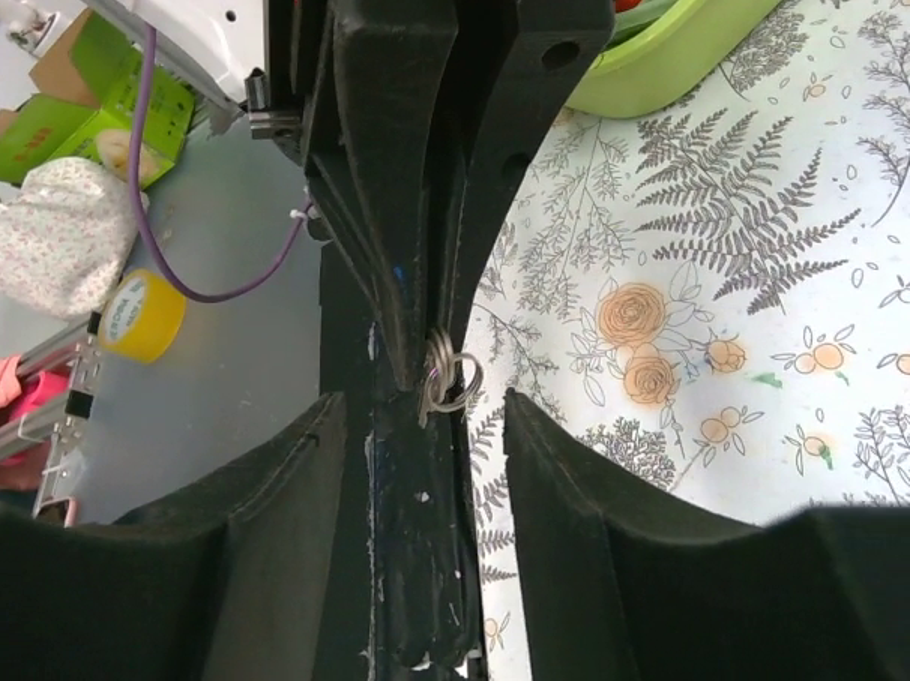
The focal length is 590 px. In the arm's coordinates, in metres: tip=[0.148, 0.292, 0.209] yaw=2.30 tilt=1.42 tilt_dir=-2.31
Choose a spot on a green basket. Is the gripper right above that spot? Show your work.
Green basket: pixel (637, 77)
Going straight down, the gripper lands at: (648, 528)
Offset right in the image ≈ 0.054 m
Offset up in the image ≈ 0.232 m
Image right, in the arm's axes = (cos(yaw), sin(yaw)) = (cos(2.30), sin(2.30)) = (-0.666, 0.746)
Image up, in the arm's axes = (-sin(yaw), cos(yaw)) = (-0.746, -0.666)
Move = offset right × image right + offset up × image up = 0.054 × (-0.666, 0.746) + 0.232 × (-0.746, -0.666) = (-0.209, -0.114) m
New position = tip + move = (0.148, 0.292) + (-0.209, -0.114) = (-0.061, 0.178) m
Length of the move = √((-0.209)² + (-0.114)²) = 0.238 m
Lined up (within 0.02 m)? 0.238 ≥ 0.02, so no
